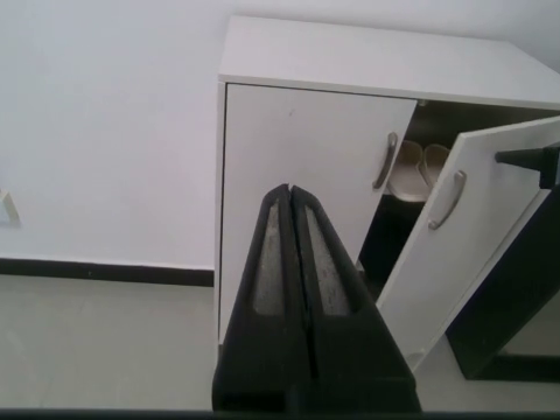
depth to the spot at pixel [293, 100]: 46cm
lens-to-spot at pixel [35, 295] distance: 99cm
estimated 3D distance, the spot at pixel [35, 295] to the spot at pixel [149, 39]: 77cm
